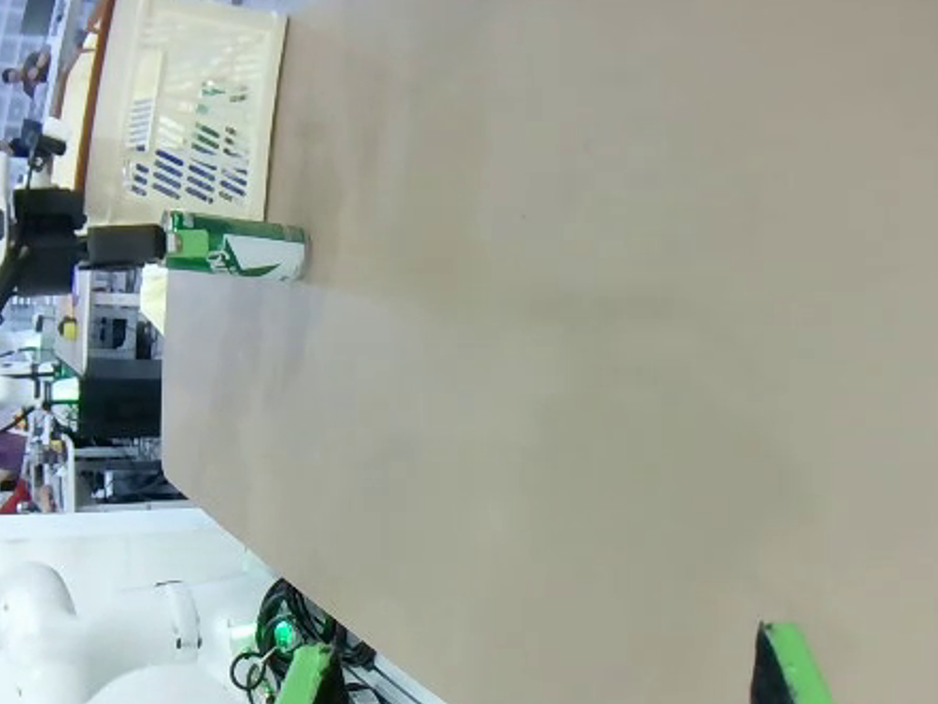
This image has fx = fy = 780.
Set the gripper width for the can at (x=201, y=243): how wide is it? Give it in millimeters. About 44 millimeters.
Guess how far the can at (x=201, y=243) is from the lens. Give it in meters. About 0.570 meters.
